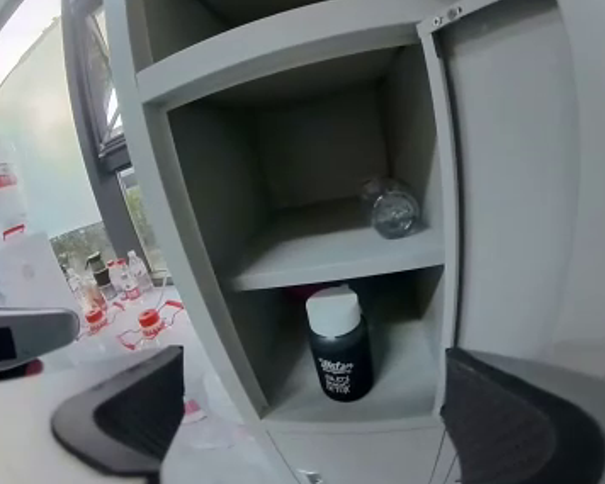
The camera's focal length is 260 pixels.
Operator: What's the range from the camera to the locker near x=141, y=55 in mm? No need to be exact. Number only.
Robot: 187
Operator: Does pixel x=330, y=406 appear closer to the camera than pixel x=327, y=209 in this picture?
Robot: yes
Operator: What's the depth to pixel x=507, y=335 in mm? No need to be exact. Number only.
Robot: 171
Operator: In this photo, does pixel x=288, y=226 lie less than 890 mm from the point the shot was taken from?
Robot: yes
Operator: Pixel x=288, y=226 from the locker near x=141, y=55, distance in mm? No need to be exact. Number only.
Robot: 346
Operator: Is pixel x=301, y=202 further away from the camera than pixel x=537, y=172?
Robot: yes
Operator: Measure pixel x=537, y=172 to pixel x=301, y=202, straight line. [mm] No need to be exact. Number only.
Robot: 529
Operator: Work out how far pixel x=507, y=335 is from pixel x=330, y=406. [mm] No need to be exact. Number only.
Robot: 266
